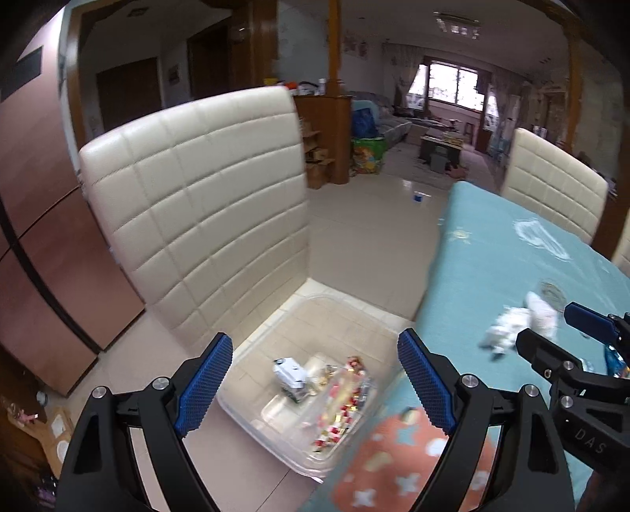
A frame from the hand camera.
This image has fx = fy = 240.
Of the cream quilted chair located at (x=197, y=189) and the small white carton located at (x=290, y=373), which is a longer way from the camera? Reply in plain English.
Between the cream quilted chair located at (x=197, y=189) and the small white carton located at (x=290, y=373), the object deeper in the scene is the small white carton.
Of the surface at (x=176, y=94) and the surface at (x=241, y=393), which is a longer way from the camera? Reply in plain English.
Between the surface at (x=176, y=94) and the surface at (x=241, y=393), the object deeper in the scene is the surface at (x=176, y=94).
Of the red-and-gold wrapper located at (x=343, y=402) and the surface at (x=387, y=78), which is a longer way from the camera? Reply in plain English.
Between the red-and-gold wrapper located at (x=343, y=402) and the surface at (x=387, y=78), the object deeper in the scene is the surface at (x=387, y=78).
